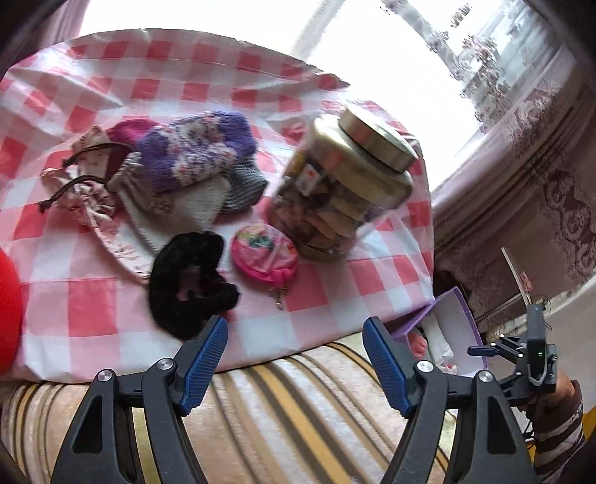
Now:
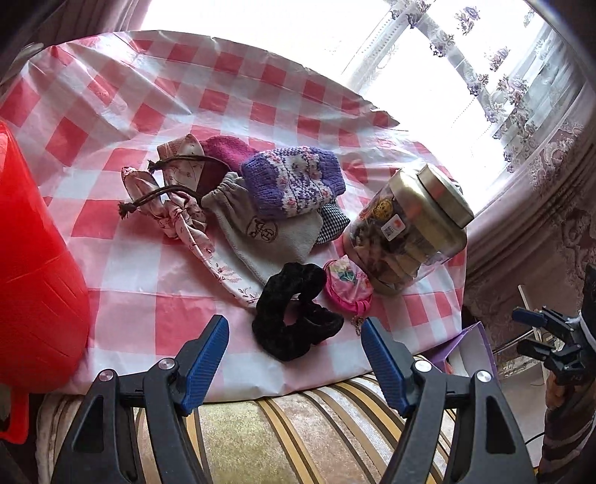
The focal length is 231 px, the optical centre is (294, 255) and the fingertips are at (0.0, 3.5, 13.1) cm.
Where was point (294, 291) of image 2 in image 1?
[181, 262]
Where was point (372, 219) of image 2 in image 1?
[289, 176]
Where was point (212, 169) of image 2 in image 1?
[119, 154]
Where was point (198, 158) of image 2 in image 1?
[103, 146]
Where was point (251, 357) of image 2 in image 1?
[149, 335]
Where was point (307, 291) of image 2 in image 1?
[203, 262]
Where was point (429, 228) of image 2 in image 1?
[354, 178]
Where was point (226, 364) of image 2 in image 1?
[123, 344]
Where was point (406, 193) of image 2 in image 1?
[322, 142]
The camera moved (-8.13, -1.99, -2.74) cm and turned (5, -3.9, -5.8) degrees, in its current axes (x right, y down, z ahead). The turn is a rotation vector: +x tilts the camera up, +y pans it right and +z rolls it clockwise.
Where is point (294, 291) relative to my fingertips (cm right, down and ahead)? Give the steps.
In image 1: (181, 262)
Lens distortion: too large to triangulate
Depth ≈ 20.4 cm
Right of the camera = (x − centre x) × depth ÷ focal length = (294 − 294) × 20.4 ÷ 231 = 0.0 cm
Down from the camera = (y − centre y) × depth ÷ focal length = (291 − 255) × 20.4 ÷ 231 = 3.2 cm
Offset = (right, down, depth) − fingertips = (0.0, 3.2, 20.4) − (0.0, 3.5, 13.1) = (0.0, -0.3, 7.3) cm
Between the fingers? no
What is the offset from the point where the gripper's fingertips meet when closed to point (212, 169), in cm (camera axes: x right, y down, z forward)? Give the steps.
In image 1: (119, 154)
Lens distortion: too large to triangulate
Depth ≈ 23.5 cm
Right of the camera ≈ -9.2 cm
Down from the camera ≈ -9.7 cm
Offset = (right, down, depth) − fingertips = (-9.2, -9.7, 23.5) − (0.0, 3.5, 13.1) = (-9.2, -13.2, 10.4) cm
Between the fingers? no
